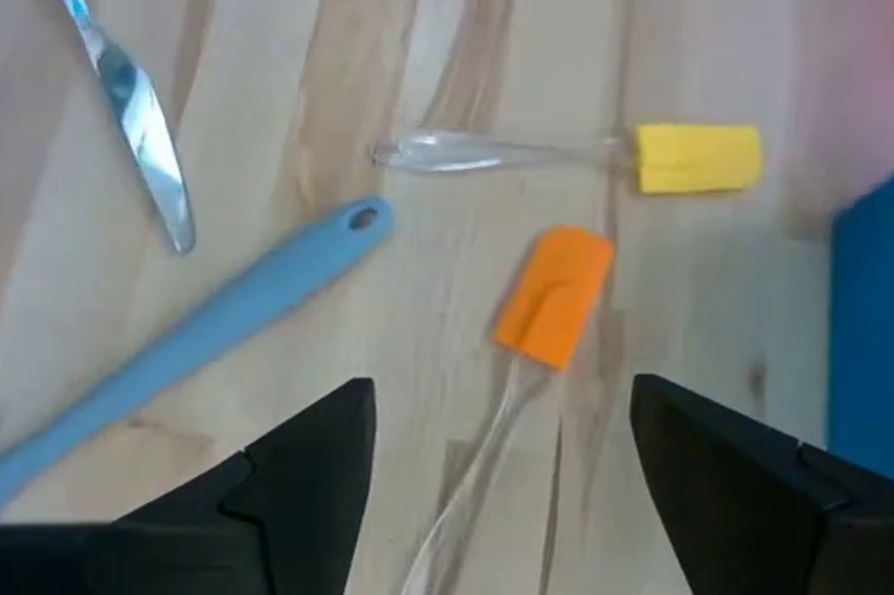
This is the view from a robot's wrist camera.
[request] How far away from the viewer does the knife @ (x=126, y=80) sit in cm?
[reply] 23.3
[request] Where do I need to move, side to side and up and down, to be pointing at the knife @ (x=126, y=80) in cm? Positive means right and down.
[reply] (-15.1, -6.3)
